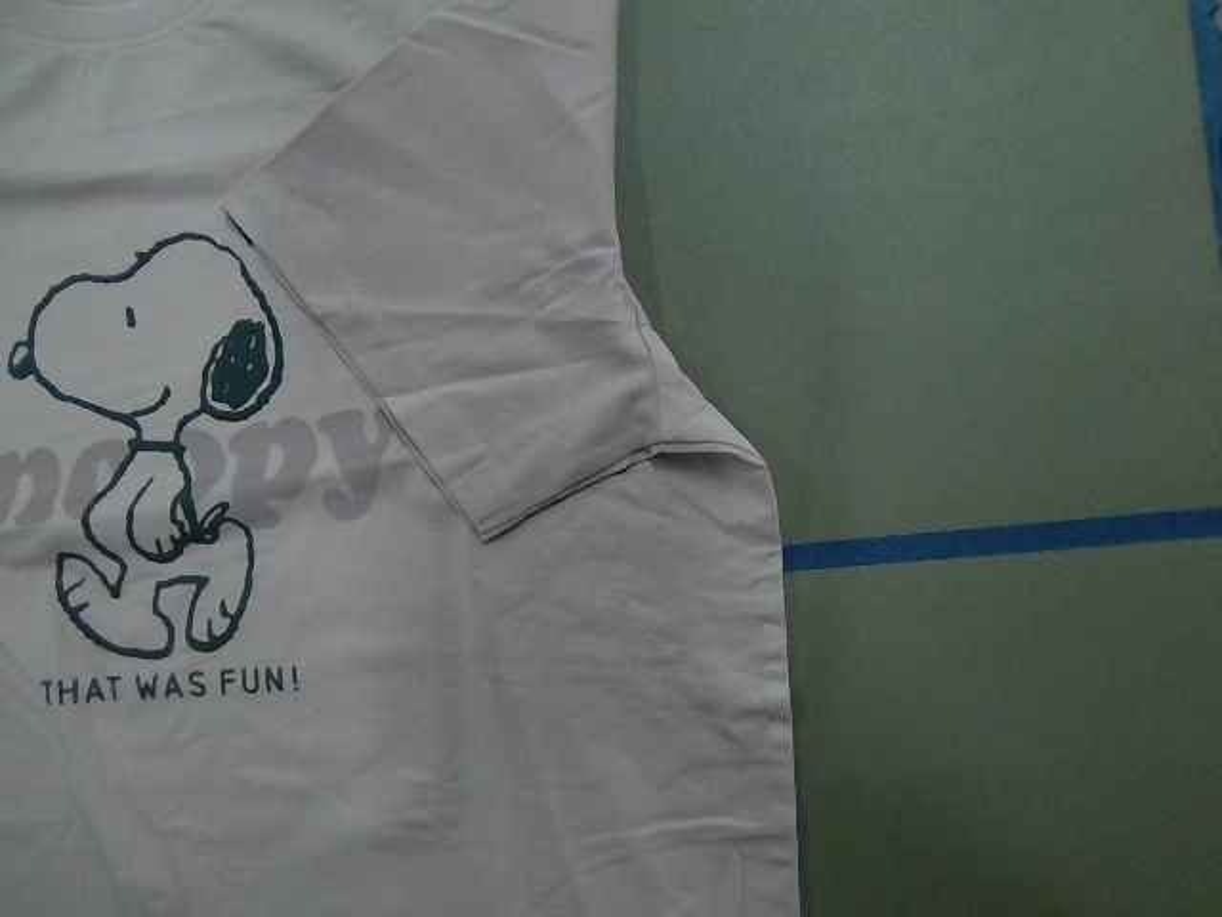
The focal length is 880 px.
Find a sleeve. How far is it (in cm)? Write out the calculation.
Location: (434, 220)
Endpoints: (400, 45), (544, 504)
Size in pixels = sqrt((544 - 400)^2 + (504 - 45)^2) = 481 px
Physical size ≈ 19.2 cm
Depth = focal length * physical size / size in pixels = 880 * 19.2 / 481 = 35.1 cm
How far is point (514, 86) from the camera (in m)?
0.34
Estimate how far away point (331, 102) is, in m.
0.35
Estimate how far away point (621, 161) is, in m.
0.34
